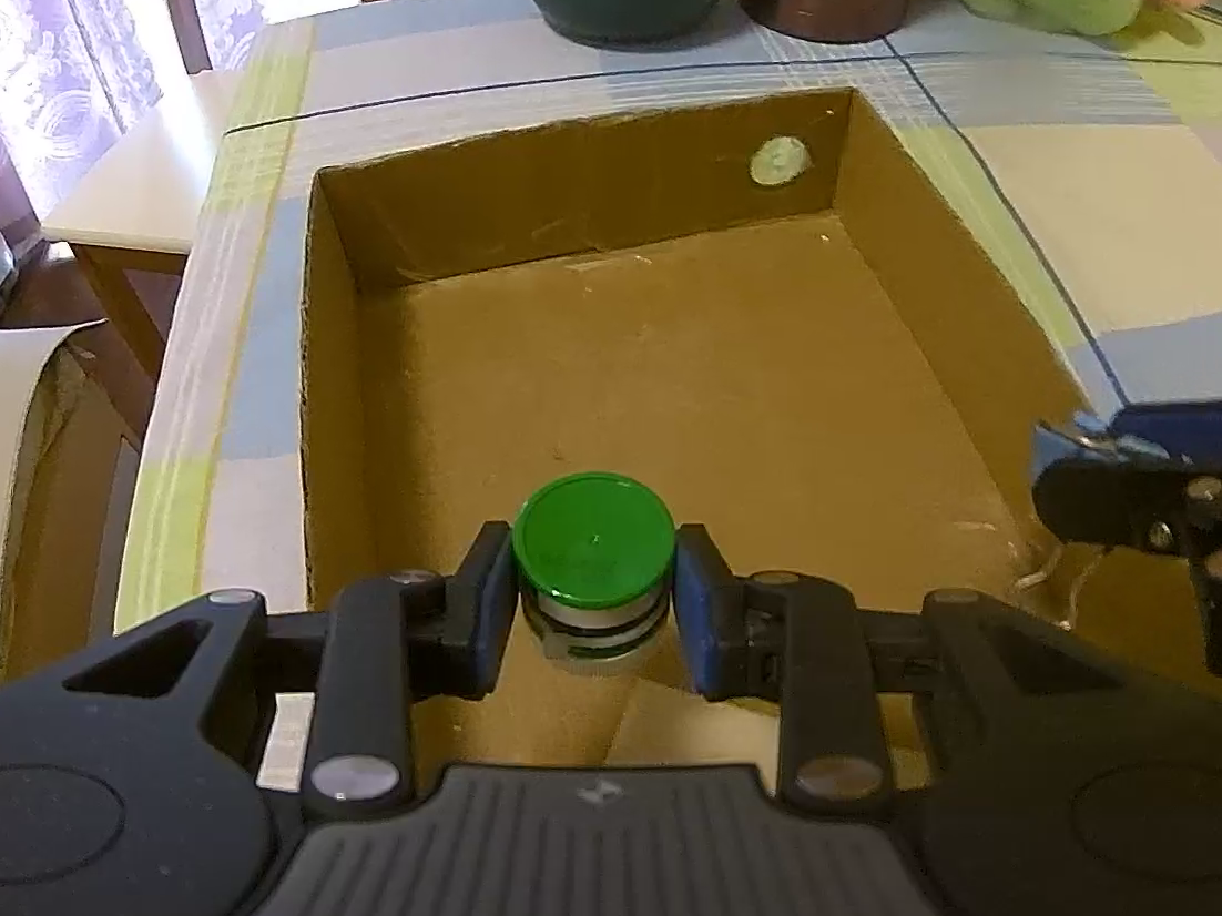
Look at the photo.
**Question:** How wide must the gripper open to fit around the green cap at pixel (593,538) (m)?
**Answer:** roughly 0.028 metres

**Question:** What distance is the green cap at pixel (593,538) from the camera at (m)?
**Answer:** roughly 0.142 metres

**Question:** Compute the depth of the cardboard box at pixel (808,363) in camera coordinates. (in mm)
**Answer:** roughly 295 millimetres

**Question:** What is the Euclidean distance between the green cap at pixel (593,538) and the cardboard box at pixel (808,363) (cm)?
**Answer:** roughly 17.3 centimetres

